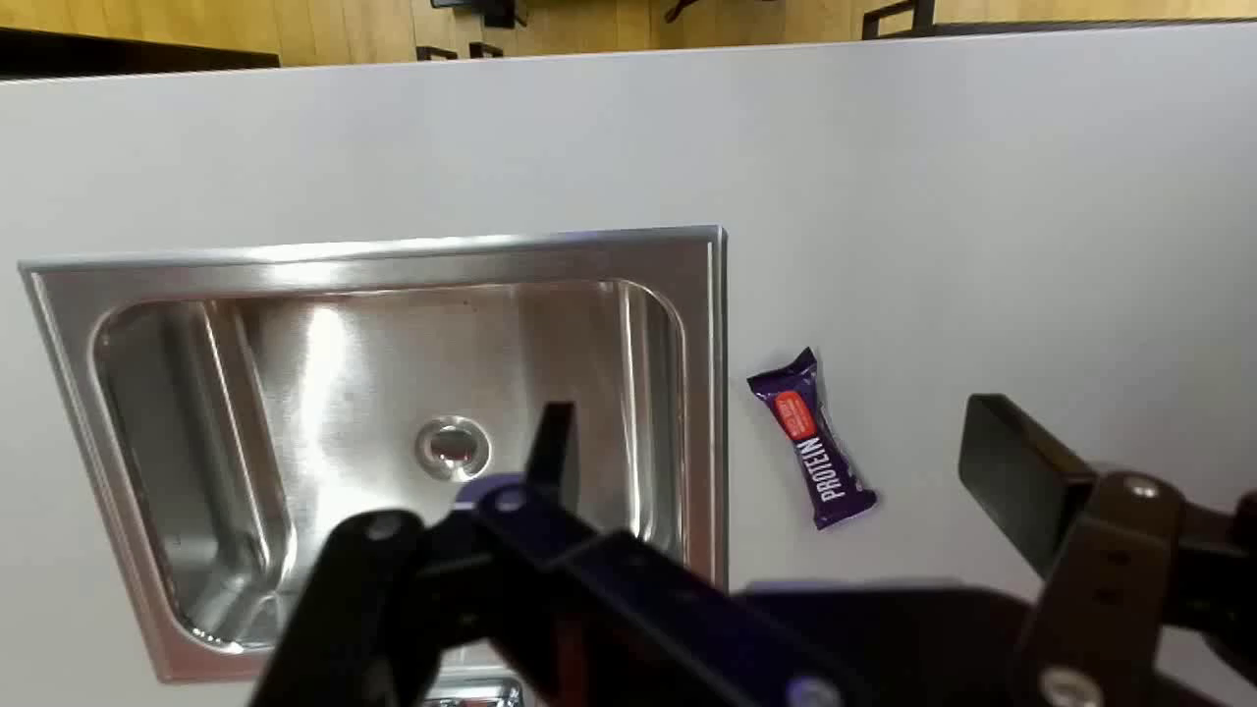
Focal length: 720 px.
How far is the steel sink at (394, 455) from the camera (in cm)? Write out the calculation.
Actual span: about 49.1 cm
Endpoints: (88, 474), (726, 436)
Span in the image = sqrt((726 - 88)^2 + (474 - 436)^2) = 639 px
Depth = focal length * actual span / span in the image = 720 * 49.1 / 639 = 55.3 cm
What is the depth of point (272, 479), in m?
0.662
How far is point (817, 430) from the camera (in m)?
0.511
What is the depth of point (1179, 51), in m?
0.456
